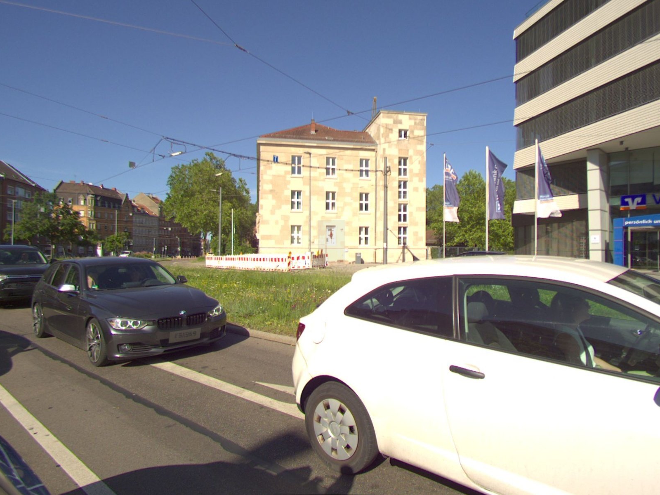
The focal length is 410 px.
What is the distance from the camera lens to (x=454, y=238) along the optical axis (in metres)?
67.1

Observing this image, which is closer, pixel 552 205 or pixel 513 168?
pixel 552 205

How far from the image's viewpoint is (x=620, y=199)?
94.6ft

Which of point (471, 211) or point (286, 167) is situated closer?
point (286, 167)

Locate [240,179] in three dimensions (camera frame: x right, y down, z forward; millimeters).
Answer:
(-15155, -11150, 69590)

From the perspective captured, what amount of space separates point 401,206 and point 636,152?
19.9 metres

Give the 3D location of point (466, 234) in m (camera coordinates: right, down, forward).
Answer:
(22.22, -2.16, 67.33)

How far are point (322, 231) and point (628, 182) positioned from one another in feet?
85.2

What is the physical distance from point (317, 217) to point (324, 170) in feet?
15.5

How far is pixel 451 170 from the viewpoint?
24.6 meters

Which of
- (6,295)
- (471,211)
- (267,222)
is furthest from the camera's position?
(471,211)

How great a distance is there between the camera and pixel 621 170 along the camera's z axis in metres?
29.3

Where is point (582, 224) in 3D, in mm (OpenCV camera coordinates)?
(19385, -1741, 31733)

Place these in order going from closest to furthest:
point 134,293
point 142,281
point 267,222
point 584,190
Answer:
1. point 134,293
2. point 142,281
3. point 584,190
4. point 267,222

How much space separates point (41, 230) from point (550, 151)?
70.5 metres

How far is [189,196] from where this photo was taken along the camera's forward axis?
216ft

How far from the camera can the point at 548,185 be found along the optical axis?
70.7 ft

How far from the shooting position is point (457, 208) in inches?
975

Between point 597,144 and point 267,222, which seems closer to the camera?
point 597,144

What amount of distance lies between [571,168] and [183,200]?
5226 cm

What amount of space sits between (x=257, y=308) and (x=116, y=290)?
136 inches

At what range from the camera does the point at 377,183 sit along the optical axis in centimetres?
4306

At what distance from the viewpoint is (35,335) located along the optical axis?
23.5 ft
